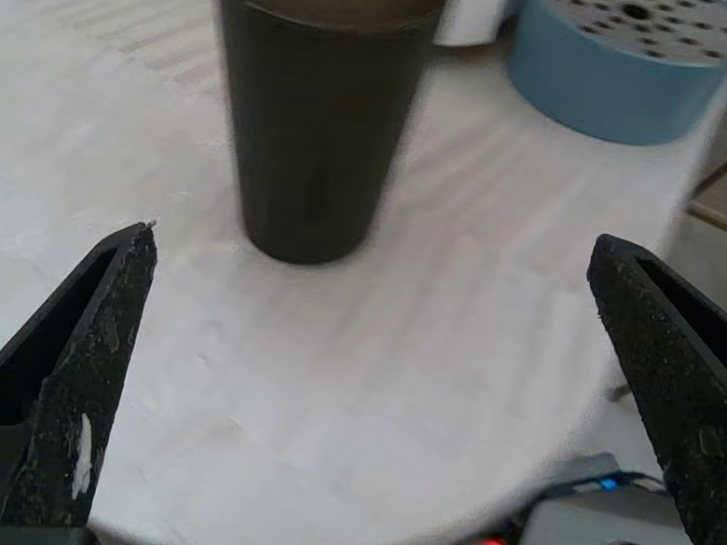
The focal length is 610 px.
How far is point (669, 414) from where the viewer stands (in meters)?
0.10

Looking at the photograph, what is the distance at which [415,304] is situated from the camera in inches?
10.80

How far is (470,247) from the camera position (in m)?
0.30

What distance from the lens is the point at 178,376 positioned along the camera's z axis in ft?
0.77

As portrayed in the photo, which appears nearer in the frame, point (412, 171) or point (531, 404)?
point (531, 404)

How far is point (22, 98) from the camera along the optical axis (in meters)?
0.33

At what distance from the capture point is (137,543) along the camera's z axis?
0.20 m

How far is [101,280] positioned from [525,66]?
1.092 ft

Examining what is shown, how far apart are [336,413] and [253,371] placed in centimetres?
3.7

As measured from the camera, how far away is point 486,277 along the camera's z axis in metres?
0.29

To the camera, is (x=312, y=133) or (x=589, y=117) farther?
(x=589, y=117)

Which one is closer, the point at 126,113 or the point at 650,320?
the point at 650,320

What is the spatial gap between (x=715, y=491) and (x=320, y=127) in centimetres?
16.1

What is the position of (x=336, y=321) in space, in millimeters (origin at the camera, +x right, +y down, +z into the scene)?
(-12, 21, 262)

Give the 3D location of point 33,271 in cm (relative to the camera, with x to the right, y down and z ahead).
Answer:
(-14.5, 0.0, 25.7)

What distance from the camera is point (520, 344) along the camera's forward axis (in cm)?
26.7

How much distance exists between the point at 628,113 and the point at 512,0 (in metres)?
0.10

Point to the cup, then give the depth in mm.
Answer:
[325, 92], 200 mm
